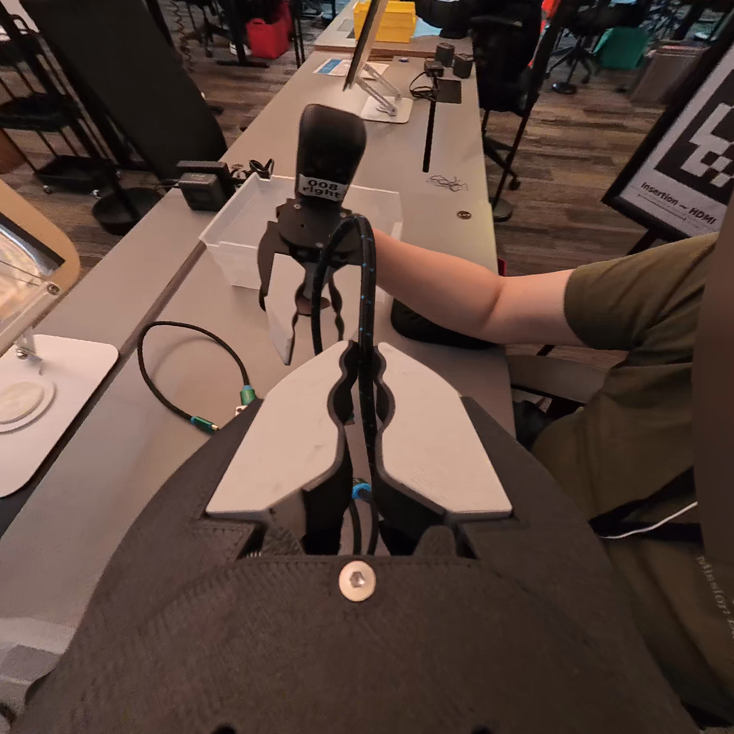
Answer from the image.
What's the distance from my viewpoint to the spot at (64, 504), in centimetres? 35.6 centimetres.
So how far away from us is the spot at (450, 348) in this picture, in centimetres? 49.7 centimetres.
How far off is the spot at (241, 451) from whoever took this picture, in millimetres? 77 millimetres.
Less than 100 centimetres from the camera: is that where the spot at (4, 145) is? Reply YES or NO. NO.
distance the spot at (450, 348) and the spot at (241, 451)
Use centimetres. 45.4 centimetres.
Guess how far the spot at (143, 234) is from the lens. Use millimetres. 636 millimetres.
